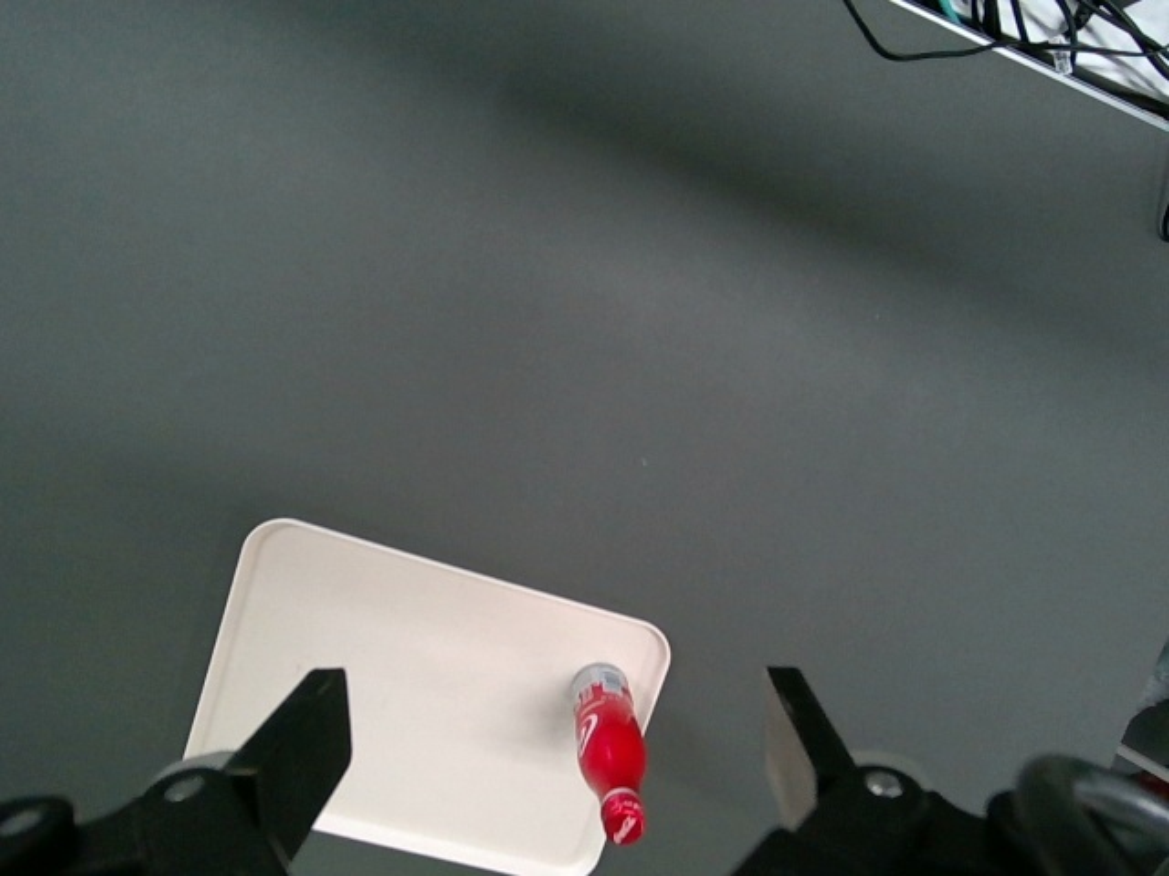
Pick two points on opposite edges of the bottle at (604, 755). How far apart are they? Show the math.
True size ~ 4.9 cm
Opposite edges: (577, 757), (645, 752)
Apparent size = sqrt((645 - 577)**2 + (757 - 752)**2) = 68 px
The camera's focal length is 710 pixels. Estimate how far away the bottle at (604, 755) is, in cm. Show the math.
Depth = focal length * true size / apparent size = 710 * 4.9 / 68 = 51.2 cm
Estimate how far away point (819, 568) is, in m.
0.65
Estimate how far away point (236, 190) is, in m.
0.55
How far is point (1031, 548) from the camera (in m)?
0.67
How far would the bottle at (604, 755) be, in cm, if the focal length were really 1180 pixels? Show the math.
Depth = focal length * true size / apparent size = 1180 * 4.9 / 68 = 85.0 cm
